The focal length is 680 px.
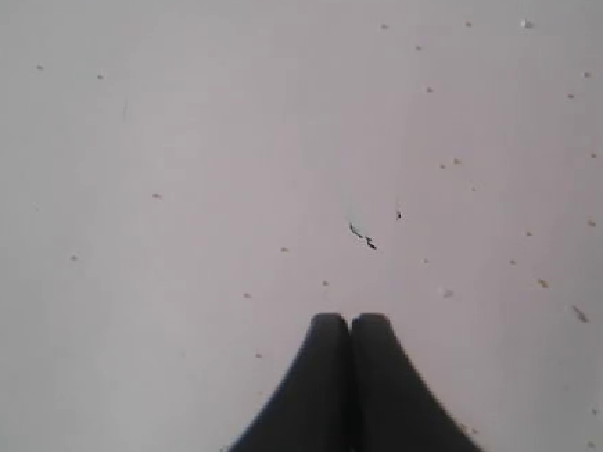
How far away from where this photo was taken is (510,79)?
26.2 cm

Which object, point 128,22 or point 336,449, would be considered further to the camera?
point 128,22

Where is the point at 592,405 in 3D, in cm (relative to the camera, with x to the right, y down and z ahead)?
(11.2, 6.9, 26.3)

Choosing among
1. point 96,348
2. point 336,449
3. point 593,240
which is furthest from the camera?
point 96,348

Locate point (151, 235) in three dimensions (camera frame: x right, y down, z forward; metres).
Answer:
(-0.060, 0.003, 0.282)

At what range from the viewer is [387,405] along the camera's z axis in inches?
3.39

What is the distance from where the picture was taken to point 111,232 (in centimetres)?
28.3

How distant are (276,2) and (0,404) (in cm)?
19.8

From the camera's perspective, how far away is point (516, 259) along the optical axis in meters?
0.265

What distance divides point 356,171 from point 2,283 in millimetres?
152

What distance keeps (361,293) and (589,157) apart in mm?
104

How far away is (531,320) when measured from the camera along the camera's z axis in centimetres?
26.5

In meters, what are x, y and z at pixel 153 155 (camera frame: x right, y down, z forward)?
(-0.060, -0.029, 0.280)

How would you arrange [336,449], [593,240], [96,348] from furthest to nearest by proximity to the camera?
[96,348], [593,240], [336,449]

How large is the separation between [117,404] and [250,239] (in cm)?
8.5

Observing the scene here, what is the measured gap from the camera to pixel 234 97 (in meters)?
0.275

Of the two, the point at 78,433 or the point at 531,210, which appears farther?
the point at 78,433

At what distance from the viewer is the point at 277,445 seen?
0.078 metres

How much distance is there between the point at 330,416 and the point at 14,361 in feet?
0.788

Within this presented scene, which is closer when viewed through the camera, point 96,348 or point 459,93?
point 459,93

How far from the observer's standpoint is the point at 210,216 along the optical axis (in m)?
0.278

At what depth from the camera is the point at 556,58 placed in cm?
25.9

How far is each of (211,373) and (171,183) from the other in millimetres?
78
